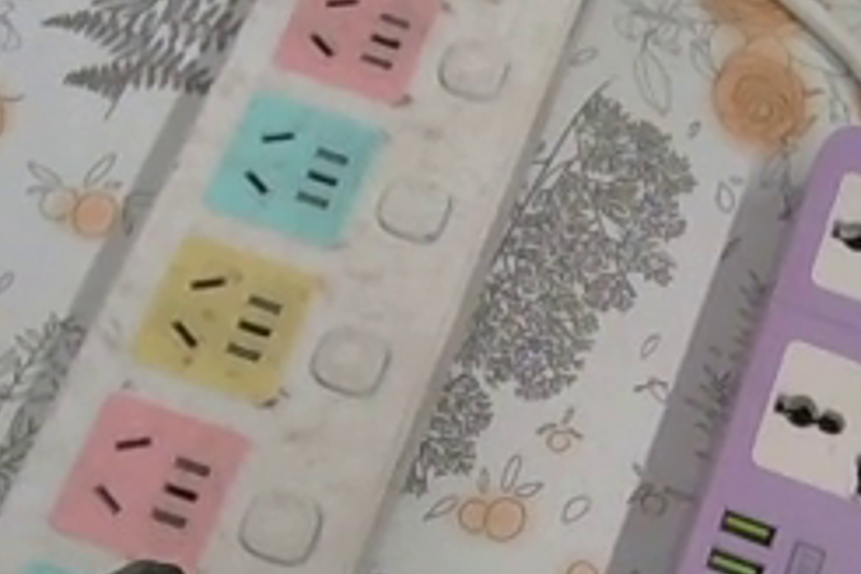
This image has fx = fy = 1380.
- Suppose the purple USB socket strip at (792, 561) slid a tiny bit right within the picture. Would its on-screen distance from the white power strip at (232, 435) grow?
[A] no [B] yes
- B
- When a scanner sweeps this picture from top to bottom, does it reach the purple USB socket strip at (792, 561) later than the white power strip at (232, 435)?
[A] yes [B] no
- A
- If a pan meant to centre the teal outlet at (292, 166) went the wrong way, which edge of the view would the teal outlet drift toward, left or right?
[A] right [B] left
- B
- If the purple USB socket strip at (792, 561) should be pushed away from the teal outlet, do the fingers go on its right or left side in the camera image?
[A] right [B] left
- B
